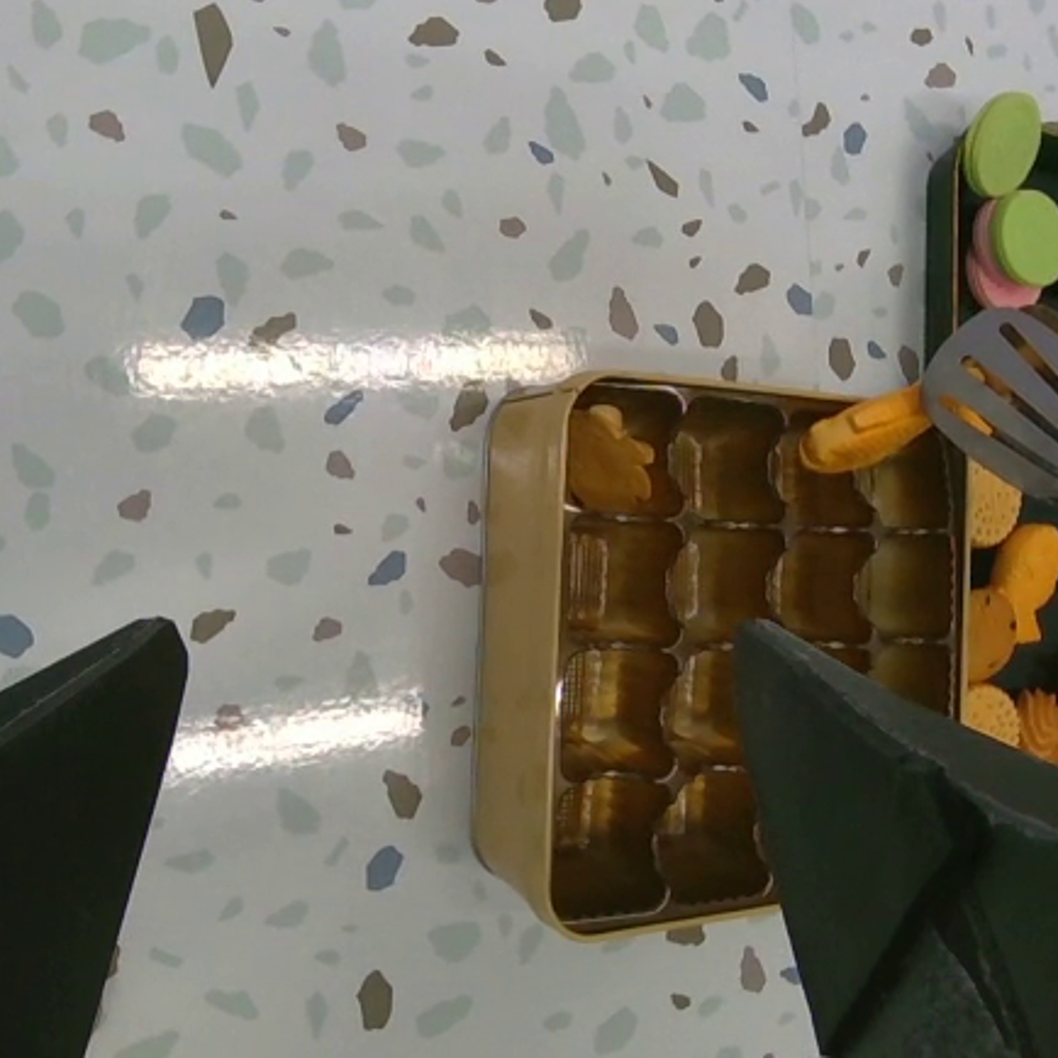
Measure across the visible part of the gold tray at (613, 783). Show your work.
True span ≈ 17.8 cm
Edges: (710, 920), (732, 387)
Span in pixels = √((732 - 710)² + (920 - 387)²) = 533 px
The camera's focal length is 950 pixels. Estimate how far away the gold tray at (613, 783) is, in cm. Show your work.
Depth = focal length · true span / span in pixels = 950 · 17.8 / 533 = 31.7 cm
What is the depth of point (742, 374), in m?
0.392
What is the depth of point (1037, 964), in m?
0.066
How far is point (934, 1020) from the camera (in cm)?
8.2
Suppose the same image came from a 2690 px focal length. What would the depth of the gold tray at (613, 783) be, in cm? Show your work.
Depth = focal length · true span / span in pixels = 2690 · 17.8 / 533 = 89.8 cm
